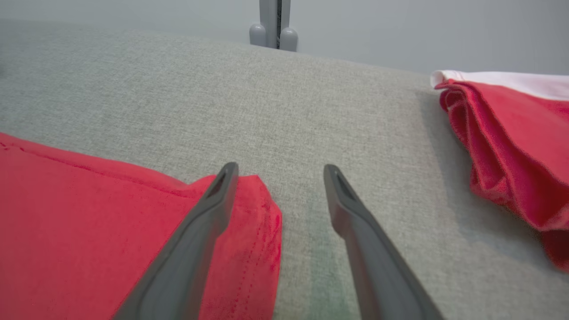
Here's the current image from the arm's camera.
Q1. Has the spot at pixel (222, 100) got more than 310 millimeters of space between it and the camera?
A1. No

Q2. How far apart, point to point, are the spot at pixel (230, 240) and the spot at pixel (506, 51), in mm?
A2. Best guess: 610 millimeters.

Q3. Does the camera see the spot at pixel (506, 51) from a shorter distance than the spot at pixel (471, 214)?
A3. No

